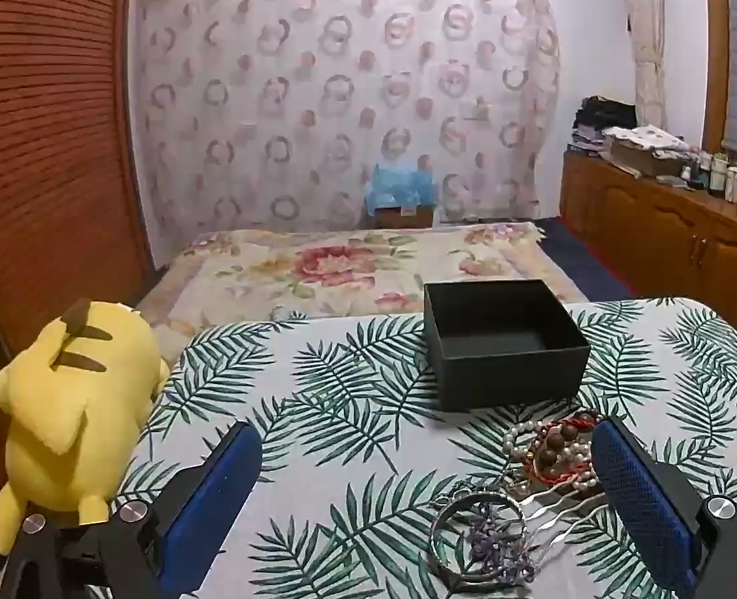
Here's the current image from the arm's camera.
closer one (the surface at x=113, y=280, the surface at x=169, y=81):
The surface at x=113, y=280.
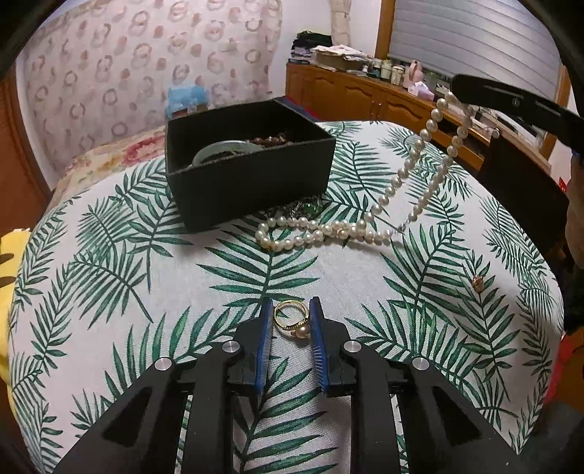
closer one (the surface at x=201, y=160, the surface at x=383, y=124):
The surface at x=201, y=160.
